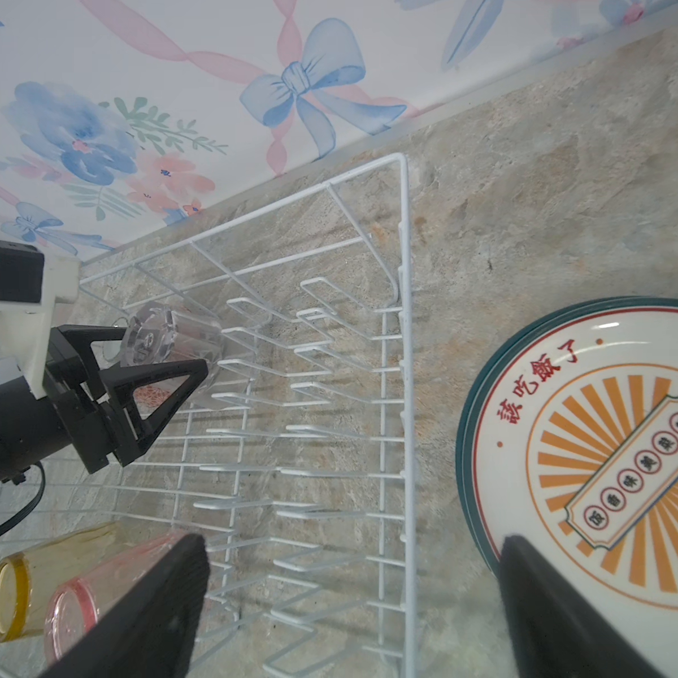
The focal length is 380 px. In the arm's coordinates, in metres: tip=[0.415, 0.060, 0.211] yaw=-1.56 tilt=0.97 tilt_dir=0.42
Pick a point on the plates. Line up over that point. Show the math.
Plates: at (661, 469)
Where the gripper would land: (482, 526)
Error right in the image ~ 0.092 m
Error up in the image ~ 0.026 m
Image right, in the arm's axes = (cos(yaw), sin(yaw)) = (cos(-1.56), sin(-1.56)) = (0.011, -1.000)
Image up, in the arm's axes = (-sin(yaw), cos(yaw)) = (1.000, 0.011)
Move = error right * image right + error up * image up = 0.092 * (0.011, -1.000) + 0.026 * (1.000, 0.011) = (0.027, -0.092) m
Goal = tip + move = (0.415, 0.060) + (0.027, -0.092) = (0.442, -0.032) m
Distance to move = sqrt(0.027**2 + (-0.092)**2) = 0.096 m
Lined up before the move (within 0.02 m)? 0.096 >= 0.02, so no
